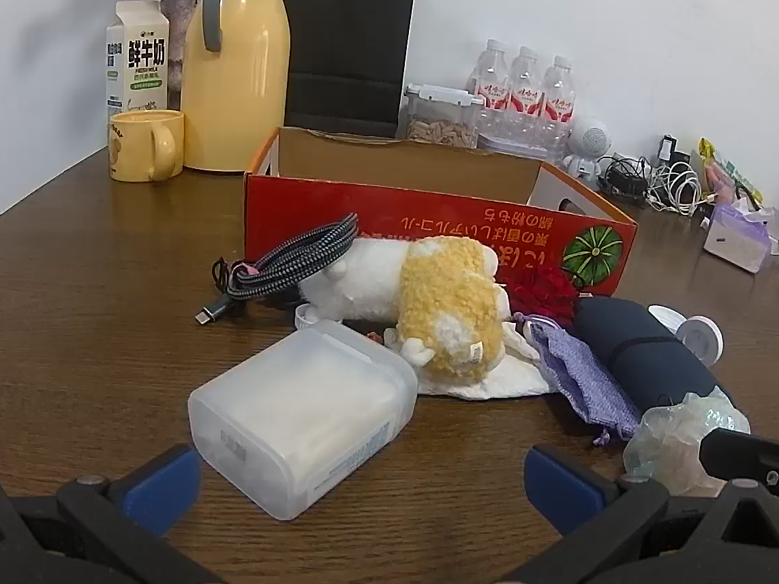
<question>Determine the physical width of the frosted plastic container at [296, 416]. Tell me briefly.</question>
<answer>About 6.5 centimetres.</answer>
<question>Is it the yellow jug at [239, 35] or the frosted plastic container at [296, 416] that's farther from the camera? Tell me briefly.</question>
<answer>The yellow jug.</answer>
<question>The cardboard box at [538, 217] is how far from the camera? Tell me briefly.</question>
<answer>It's 37.7 centimetres away.</answer>
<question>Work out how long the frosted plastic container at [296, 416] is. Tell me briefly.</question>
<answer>Somewhere around 9.2 centimetres.</answer>
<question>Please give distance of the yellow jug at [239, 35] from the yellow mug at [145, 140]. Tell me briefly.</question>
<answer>About 16.7 centimetres apart.</answer>
